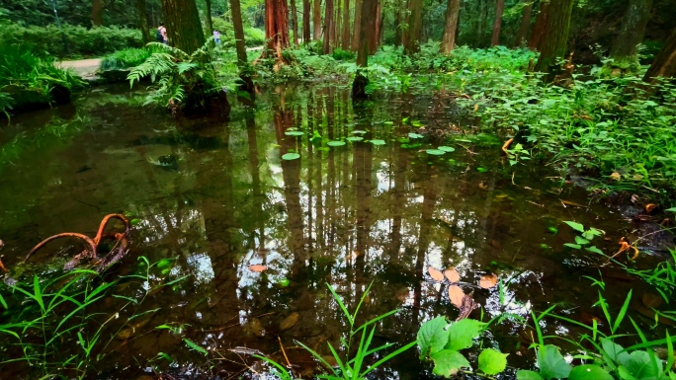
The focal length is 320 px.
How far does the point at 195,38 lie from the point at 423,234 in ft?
16.0

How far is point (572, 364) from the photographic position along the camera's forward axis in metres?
1.23

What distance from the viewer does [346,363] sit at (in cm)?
116

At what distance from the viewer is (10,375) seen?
46.8 inches

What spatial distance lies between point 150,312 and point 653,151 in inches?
145

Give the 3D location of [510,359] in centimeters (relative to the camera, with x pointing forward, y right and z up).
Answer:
(123, 67, -66)

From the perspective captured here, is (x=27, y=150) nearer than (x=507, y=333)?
No

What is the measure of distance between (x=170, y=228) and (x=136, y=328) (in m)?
0.89

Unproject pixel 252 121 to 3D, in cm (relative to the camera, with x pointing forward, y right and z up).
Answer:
(502, -135, 107)

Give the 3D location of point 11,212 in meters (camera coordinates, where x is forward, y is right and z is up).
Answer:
(2.35, -2.41, -0.17)

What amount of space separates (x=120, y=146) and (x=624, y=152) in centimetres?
511

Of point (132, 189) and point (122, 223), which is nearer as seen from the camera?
point (122, 223)

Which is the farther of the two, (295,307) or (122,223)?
(122,223)

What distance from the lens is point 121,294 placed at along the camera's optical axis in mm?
1588

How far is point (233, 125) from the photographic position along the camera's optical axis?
189 inches

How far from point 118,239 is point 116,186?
1079mm

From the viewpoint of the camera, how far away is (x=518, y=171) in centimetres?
298

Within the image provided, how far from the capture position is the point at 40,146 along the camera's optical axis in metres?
3.87

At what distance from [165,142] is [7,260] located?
7.78 ft

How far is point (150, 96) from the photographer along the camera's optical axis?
495 cm

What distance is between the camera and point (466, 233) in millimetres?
2076

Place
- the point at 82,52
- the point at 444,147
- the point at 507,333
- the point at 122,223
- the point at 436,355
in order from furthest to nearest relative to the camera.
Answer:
the point at 82,52 > the point at 444,147 > the point at 122,223 > the point at 507,333 > the point at 436,355

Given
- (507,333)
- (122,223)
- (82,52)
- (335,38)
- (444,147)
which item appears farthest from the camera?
(335,38)
